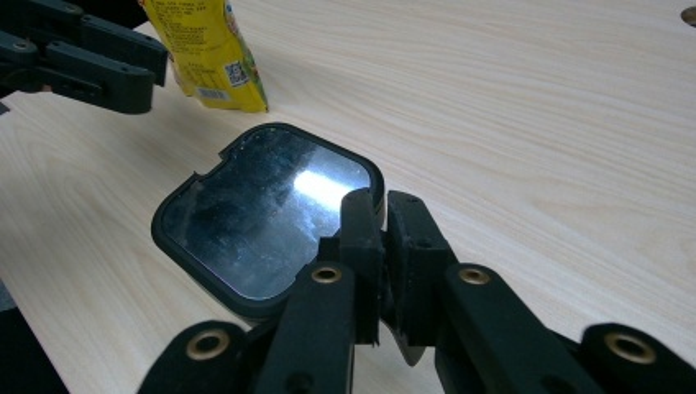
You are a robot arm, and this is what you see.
I'd like the distance from the camera to the surface at 335,68. Round it. Write numbers in words.
thirty-four centimetres
Could you figure out which of the surface at 668,245 and the surface at 114,135 is farther away?
the surface at 114,135
Where along the depth axis is the surface at 448,110, counting from the camera? Round it. Write numbers in words.
twenty-eight centimetres
Depth estimate for the surface at 639,123, please. Round it. Write numbers in words.
twenty-five centimetres
Which has the larger distance to the camera, the surface at 504,247 or the surface at 73,181?
the surface at 73,181
